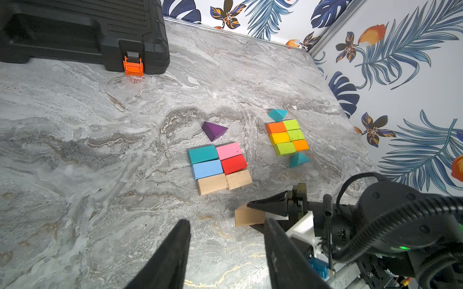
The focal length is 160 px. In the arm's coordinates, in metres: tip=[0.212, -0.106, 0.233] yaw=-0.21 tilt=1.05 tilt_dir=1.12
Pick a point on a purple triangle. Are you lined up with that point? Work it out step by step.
Purple triangle: pixel (215, 130)
Where the gripper would land if lowered vertically: (177, 235)
Gap right in the image ≈ 0.056 m
Gap up in the image ≈ 0.202 m
Image right, in the arm's axes = (cos(yaw), sin(yaw)) = (cos(-0.21), sin(-0.21)) = (0.978, -0.208)
Image up, in the arm's axes = (-sin(yaw), cos(yaw)) = (0.208, 0.978)
Move = gap right × image right + gap up × image up = 0.056 × (0.978, -0.208) + 0.202 × (0.208, 0.978) = (0.097, 0.186) m
New position = tip + move = (0.212, -0.106) + (0.097, 0.186) = (0.309, 0.080) m
Distance to move = √(0.097² + 0.186²) = 0.210 m
Lined up (within 0.02 m)? 0.210 ≥ 0.02, so no
